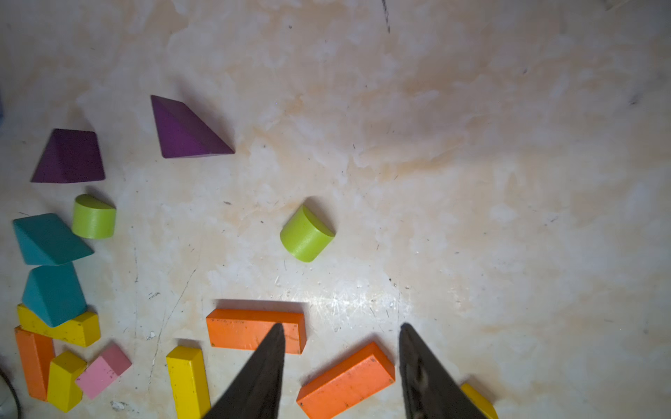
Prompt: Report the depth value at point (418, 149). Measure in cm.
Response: Roughly 16.9cm

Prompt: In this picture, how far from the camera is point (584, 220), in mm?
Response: Roughly 157mm

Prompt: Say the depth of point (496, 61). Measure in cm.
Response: Roughly 15.2cm

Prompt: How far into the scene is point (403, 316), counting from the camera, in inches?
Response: Roughly 7.6in

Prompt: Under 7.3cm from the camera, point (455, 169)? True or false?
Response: False

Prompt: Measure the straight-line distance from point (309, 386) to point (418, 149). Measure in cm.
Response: Roughly 21.2cm

